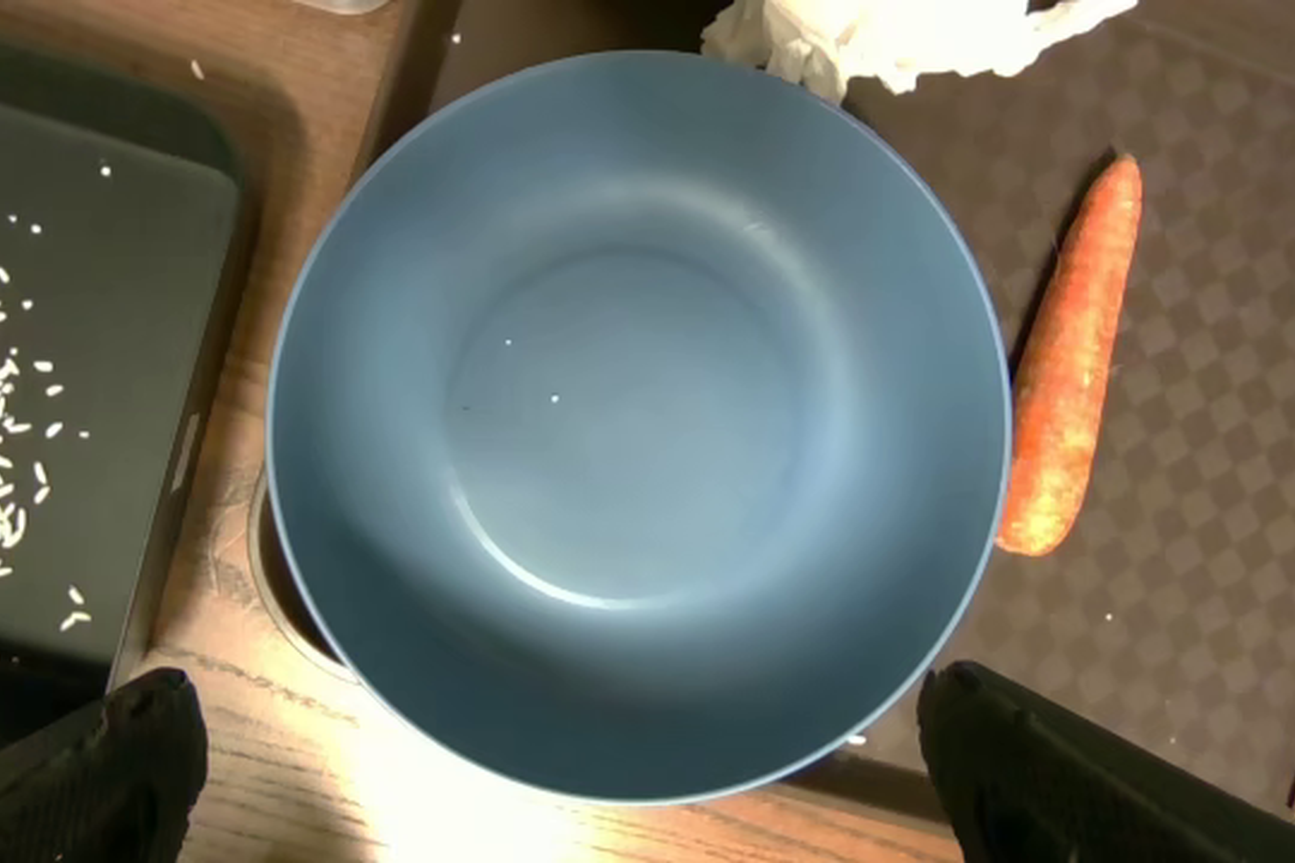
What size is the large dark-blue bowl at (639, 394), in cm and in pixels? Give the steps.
Actual size ≈ 20.0 cm
Edge pixels: (548, 786), (728, 68)
Size in the image = √((728 - 548)² + (786 - 68)²) = 740 px
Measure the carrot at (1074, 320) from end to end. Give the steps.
Actual size ≈ 12.7 cm
Edge pixels: (1029, 555), (1102, 176)
Size in the image = √((1102 - 1029)² + (555 - 176)²) = 386 px
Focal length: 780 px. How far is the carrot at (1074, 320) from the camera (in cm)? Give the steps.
Distance = focal length · actual size / size in the image = 780 · 12.7 / 386 = 25.7 cm
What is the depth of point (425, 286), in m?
0.23
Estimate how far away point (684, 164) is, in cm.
23.4
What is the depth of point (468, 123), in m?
0.20
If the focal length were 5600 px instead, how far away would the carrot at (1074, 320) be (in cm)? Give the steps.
Distance = focal length · actual size / size in the image = 5600 · 12.7 / 386 = 184.2 cm
